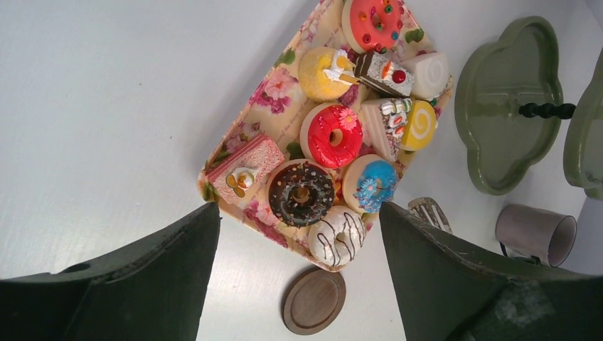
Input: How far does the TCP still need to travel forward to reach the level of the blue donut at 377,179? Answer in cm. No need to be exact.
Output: 13
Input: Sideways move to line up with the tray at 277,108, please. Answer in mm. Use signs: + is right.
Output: -23
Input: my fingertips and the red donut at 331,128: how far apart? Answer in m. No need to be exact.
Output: 0.16
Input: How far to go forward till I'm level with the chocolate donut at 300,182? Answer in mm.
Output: 96
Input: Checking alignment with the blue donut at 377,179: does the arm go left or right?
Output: right
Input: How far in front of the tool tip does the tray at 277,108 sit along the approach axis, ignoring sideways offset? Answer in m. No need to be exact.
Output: 0.16
